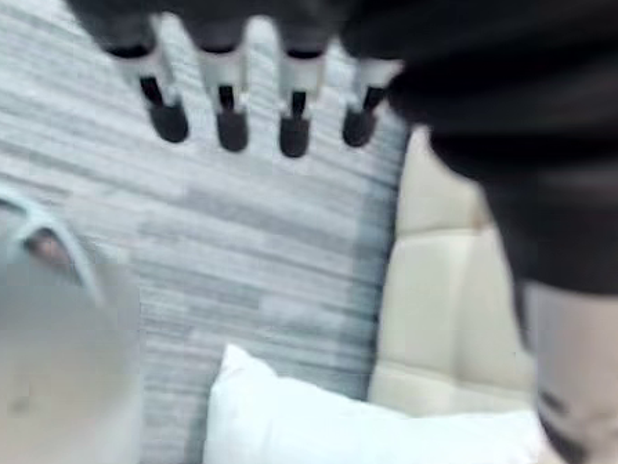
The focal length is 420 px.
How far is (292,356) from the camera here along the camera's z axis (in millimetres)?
629

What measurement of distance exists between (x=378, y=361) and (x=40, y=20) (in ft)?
2.291

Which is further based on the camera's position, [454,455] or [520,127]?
[454,455]

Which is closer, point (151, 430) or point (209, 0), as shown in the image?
point (209, 0)

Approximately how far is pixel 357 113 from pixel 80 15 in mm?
99

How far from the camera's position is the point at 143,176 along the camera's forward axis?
1.877 ft

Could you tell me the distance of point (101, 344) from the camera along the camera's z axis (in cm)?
17.2

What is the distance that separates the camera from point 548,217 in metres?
0.065

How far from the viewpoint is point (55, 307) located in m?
0.154

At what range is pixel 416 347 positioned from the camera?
637 mm

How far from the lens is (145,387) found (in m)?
0.536

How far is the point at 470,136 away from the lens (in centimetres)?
6.5

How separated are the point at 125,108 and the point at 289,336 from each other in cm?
40.6

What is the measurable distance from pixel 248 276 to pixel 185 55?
0.346m

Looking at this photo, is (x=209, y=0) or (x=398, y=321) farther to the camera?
(x=398, y=321)

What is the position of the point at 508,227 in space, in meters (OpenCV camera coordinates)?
(0.032, -0.001, 0.071)

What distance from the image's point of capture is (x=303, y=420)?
515 mm

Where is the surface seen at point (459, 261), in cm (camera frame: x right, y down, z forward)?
(21.6, 4.3, 62.0)

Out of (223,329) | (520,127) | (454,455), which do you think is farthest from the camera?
(223,329)

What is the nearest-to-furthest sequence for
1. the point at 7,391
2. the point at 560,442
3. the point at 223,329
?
the point at 560,442 → the point at 7,391 → the point at 223,329

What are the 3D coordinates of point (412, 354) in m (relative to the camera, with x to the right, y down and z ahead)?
(0.154, 0.183, 0.641)

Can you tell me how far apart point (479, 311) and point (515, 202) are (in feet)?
1.808

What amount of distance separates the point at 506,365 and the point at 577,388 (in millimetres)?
493
